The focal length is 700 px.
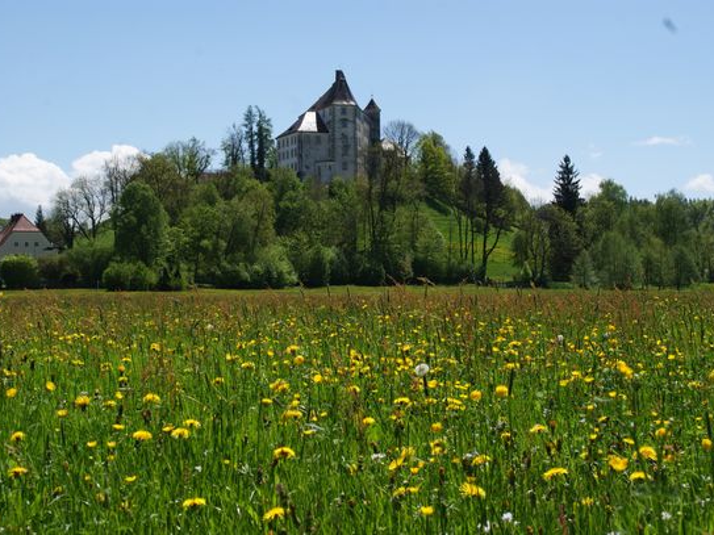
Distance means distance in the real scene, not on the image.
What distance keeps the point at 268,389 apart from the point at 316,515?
2762mm

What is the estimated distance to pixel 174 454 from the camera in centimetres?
439

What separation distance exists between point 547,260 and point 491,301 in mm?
67557

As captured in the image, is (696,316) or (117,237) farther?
(117,237)

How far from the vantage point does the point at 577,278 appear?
2328 inches

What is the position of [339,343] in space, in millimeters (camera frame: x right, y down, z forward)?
(-199, 886, 8127)

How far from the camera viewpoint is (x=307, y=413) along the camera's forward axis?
4.72 metres

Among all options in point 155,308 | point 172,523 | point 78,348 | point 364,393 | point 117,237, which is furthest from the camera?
point 117,237

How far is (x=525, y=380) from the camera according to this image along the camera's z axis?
6483 millimetres

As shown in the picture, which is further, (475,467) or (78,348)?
(78,348)

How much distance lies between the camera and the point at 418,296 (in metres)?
14.2

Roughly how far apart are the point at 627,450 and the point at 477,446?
2.81ft

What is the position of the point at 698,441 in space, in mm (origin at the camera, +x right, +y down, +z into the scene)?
(2139, 1086, 4357)

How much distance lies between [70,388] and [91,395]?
0.64m

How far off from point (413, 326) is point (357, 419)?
20.0 ft

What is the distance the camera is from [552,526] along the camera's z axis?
10.3ft

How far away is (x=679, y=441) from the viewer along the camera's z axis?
14.3ft

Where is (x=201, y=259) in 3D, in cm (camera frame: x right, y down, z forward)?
(-1519, -77, 6857)

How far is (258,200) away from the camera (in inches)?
3028

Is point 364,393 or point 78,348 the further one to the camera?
point 78,348

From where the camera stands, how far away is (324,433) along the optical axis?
460cm

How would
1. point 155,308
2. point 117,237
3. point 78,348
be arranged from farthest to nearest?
point 117,237
point 155,308
point 78,348

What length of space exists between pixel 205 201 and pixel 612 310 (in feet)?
233
